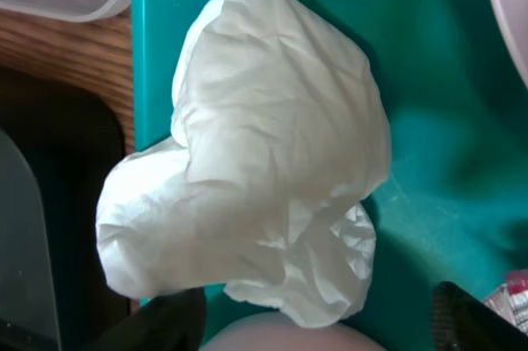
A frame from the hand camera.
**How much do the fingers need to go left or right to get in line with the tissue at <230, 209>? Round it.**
2 cm to the left or so.

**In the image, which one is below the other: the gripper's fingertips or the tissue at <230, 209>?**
The gripper's fingertips appear below the tissue at <230, 209> in the image.

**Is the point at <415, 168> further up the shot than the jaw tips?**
Yes.

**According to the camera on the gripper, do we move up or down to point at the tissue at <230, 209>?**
Shift up.

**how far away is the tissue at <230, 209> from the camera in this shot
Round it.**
That's 8 cm.

